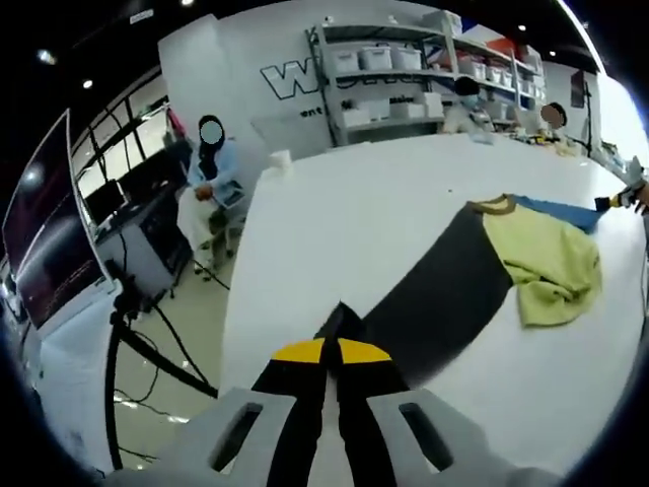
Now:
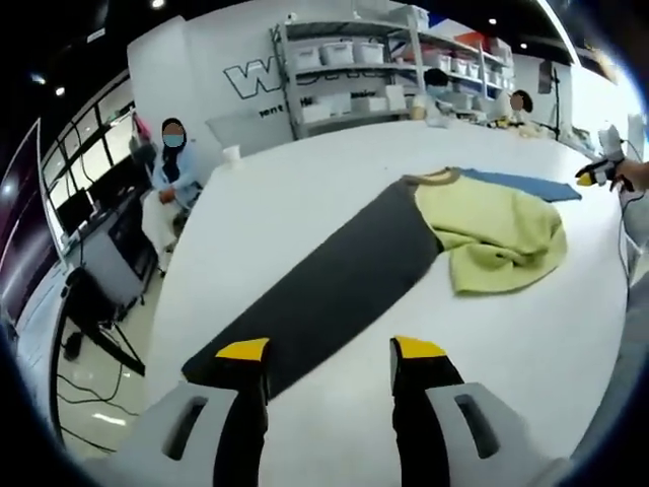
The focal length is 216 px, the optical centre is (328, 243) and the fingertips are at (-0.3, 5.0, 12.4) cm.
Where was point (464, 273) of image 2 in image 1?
[530, 308]
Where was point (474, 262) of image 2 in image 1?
[537, 298]
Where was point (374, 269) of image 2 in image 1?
[459, 302]
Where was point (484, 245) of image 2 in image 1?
[544, 282]
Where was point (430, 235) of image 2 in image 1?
[502, 270]
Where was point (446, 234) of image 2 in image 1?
[514, 269]
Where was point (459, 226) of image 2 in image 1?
[524, 261]
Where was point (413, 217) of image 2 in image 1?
[486, 250]
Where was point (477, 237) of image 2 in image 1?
[538, 274]
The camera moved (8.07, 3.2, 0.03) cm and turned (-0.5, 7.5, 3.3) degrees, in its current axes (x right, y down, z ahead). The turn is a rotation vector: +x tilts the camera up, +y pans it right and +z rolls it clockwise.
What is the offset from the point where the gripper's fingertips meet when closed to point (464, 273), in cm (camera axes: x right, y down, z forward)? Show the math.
In image 1: (530, 308)
Lens distortion: too large to triangulate
Depth ~ 19.6 cm
Right of the camera ~ 14.6 cm
Down from the camera ~ 3.3 cm
Offset = (right, down, depth) - fingertips = (14.6, 3.3, 19.6) - (-0.3, 5.0, 12.4) = (14.9, -1.7, 7.2) cm
Would the fingertips close on that exact spot? no
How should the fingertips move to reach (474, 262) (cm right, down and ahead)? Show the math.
In image 1: (537, 298)
Lens distortion: too large to triangulate
Depth ~ 20.4 cm
Right of the camera ~ 16.6 cm
Down from the camera ~ 2.2 cm
Offset = (right, down, depth) - fingertips = (16.6, 2.2, 20.4) - (-0.3, 5.0, 12.4) = (16.9, -2.8, 8.0) cm
Would the fingertips close on that exact spot? no
